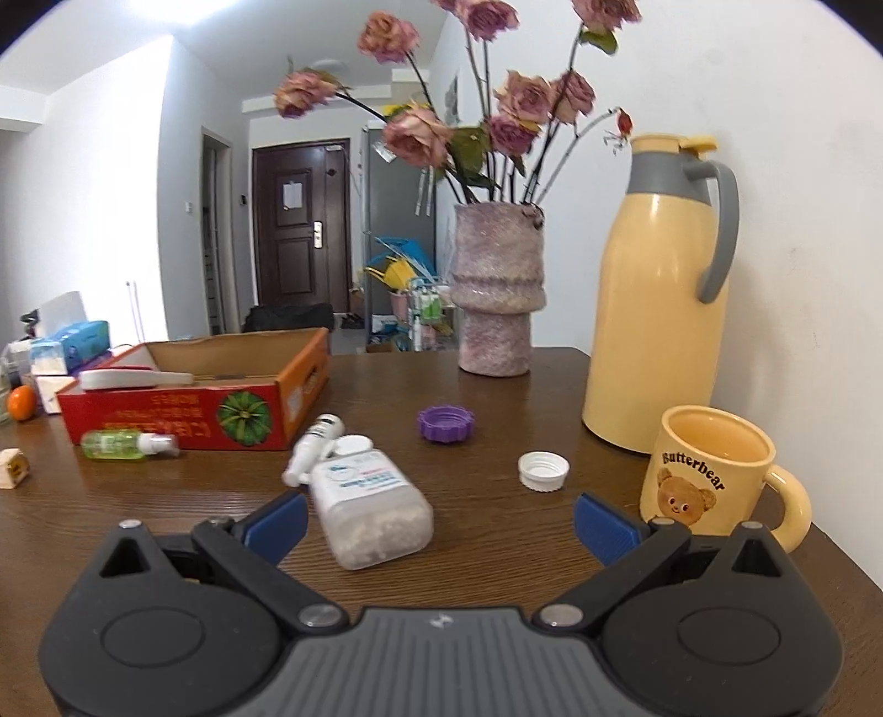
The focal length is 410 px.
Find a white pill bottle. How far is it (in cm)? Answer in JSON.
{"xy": [367, 505], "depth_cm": 23.9}
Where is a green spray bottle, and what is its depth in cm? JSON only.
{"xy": [125, 443], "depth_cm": 33.2}
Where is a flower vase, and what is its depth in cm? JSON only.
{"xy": [497, 287], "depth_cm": 51.5}
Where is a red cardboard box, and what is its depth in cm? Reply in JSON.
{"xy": [181, 405], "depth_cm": 34.9}
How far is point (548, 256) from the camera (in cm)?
99.5
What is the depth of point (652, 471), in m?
0.271
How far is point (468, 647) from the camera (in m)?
0.049
